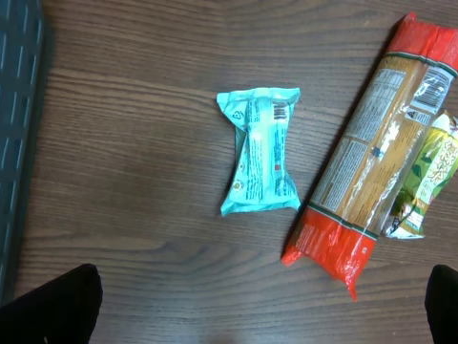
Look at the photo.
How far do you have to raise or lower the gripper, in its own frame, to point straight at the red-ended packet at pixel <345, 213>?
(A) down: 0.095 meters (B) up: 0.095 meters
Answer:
(A) down: 0.095 meters
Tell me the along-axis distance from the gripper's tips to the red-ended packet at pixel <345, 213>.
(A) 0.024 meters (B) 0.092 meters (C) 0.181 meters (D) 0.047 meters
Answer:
(C) 0.181 meters
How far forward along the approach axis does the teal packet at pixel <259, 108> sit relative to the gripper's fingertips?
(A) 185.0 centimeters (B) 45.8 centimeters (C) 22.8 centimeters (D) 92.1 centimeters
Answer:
(C) 22.8 centimeters
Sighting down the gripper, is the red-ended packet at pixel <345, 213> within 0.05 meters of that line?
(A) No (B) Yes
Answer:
(A) No
